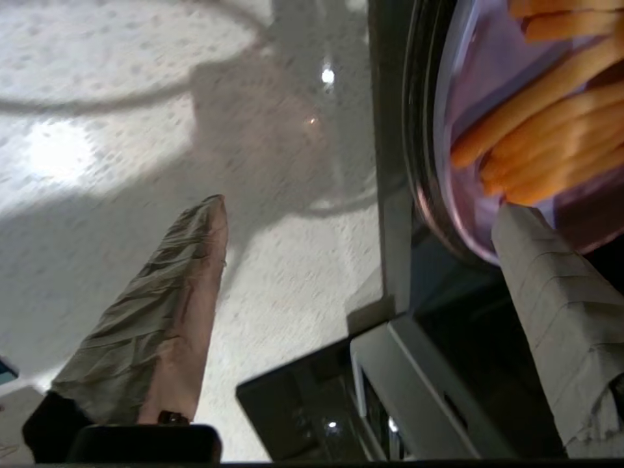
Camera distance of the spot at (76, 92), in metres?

About 0.173m.

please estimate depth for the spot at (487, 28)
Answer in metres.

About 0.144m.

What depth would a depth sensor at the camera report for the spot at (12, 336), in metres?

About 0.227m.

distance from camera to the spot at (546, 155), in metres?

About 0.188m.

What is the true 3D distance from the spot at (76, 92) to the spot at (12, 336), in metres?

About 0.140m.

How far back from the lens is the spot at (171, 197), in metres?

About 0.216m.

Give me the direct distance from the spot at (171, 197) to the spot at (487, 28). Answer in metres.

About 0.159m.

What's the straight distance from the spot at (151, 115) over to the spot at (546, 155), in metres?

About 0.178m.

